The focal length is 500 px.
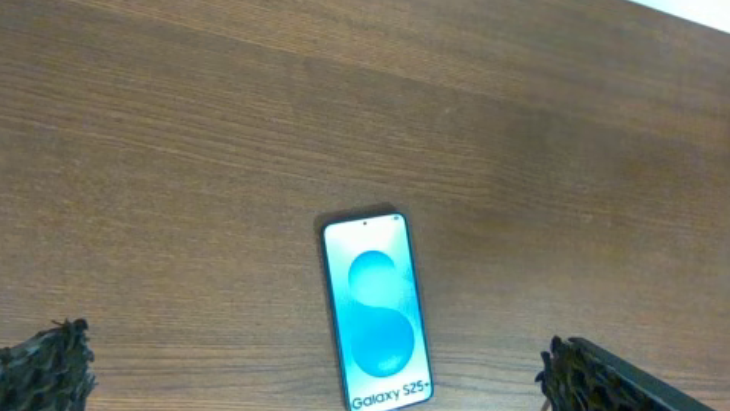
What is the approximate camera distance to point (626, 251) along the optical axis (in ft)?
1.728

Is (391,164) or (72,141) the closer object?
(72,141)

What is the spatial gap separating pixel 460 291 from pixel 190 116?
0.897ft

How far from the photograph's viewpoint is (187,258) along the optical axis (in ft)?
1.201

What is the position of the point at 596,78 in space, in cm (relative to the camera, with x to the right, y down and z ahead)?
(24.2, -13.4, 53.2)

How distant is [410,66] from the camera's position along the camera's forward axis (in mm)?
450

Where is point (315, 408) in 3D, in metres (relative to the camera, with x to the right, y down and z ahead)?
(-0.040, 0.159, 0.394)

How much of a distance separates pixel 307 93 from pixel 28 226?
23.1cm

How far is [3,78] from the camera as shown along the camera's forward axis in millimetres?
328

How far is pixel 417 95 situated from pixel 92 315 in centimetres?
31.9

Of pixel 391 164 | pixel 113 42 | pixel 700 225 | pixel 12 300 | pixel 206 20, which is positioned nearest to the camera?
pixel 12 300

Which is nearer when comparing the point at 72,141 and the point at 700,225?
the point at 72,141

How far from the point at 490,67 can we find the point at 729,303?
377 millimetres

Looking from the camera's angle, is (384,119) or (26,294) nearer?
(26,294)

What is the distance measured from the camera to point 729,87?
0.609 meters

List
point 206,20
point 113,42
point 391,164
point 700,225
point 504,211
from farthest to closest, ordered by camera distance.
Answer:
1. point 700,225
2. point 504,211
3. point 391,164
4. point 206,20
5. point 113,42

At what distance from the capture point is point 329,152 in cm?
41.5

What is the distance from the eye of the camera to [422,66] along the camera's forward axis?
0.455 meters

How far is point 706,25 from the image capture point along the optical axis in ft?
1.984

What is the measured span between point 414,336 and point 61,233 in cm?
28.3

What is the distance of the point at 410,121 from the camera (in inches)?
17.55

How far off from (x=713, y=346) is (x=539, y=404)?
0.761ft

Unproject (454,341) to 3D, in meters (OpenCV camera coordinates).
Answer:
(0.077, 0.118, 0.444)
